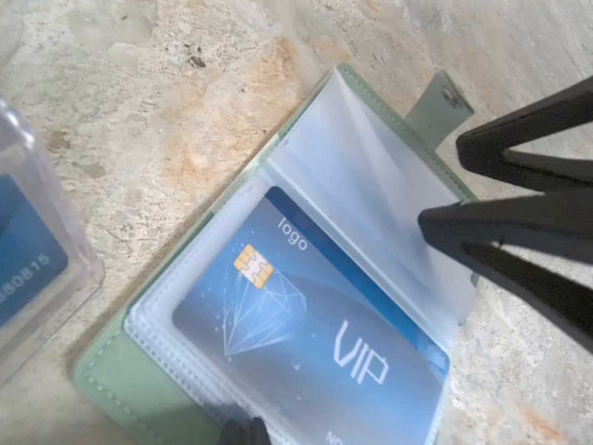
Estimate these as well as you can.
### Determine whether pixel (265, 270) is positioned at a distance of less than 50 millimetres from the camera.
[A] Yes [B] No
[B] No

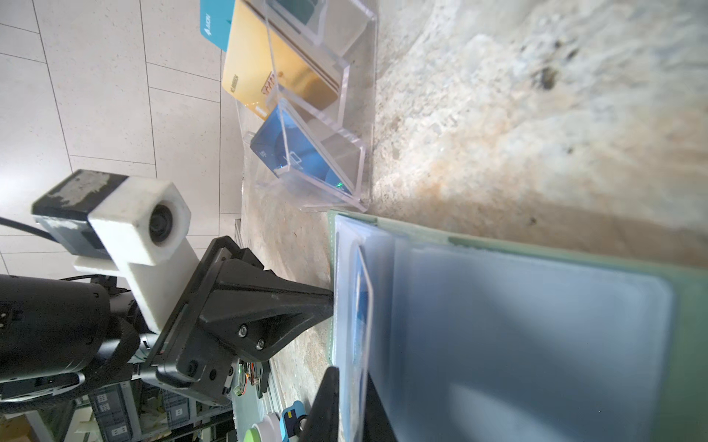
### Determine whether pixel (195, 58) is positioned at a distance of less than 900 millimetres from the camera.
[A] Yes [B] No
[A] Yes

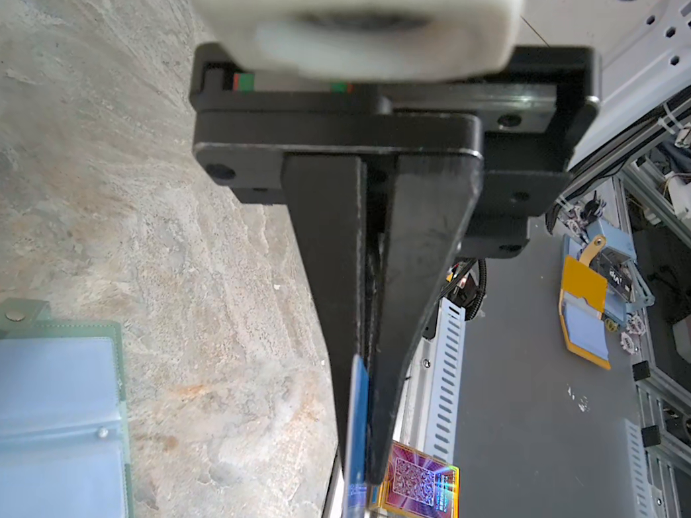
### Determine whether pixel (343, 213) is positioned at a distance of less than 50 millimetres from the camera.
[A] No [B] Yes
[A] No

